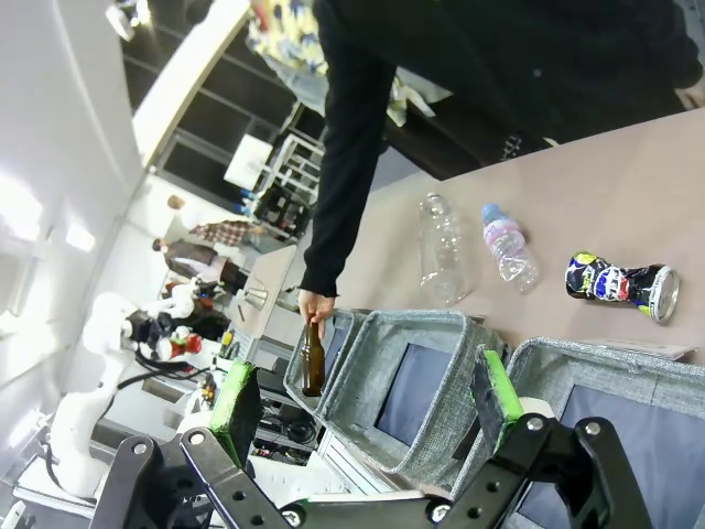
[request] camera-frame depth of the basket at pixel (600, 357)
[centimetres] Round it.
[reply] ~32 centimetres
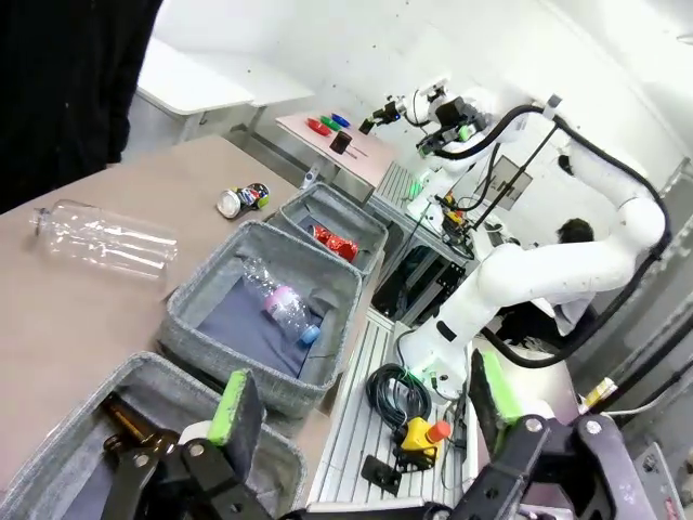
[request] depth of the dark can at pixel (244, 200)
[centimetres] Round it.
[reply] ~78 centimetres
